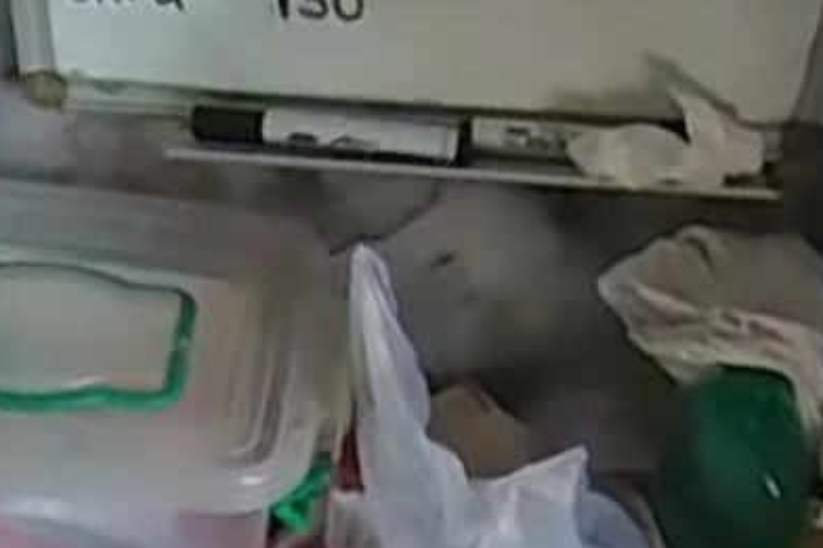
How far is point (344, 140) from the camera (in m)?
0.77
